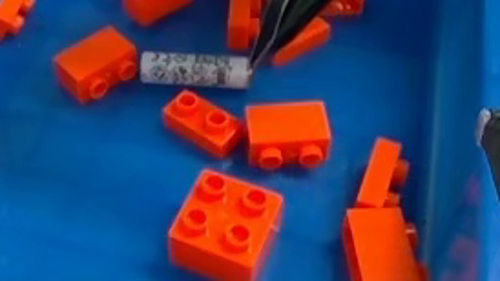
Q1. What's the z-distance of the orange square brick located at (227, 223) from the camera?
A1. Around 24.1 centimeters.

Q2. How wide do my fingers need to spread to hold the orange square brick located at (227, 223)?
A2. Just about 3.1 centimeters.

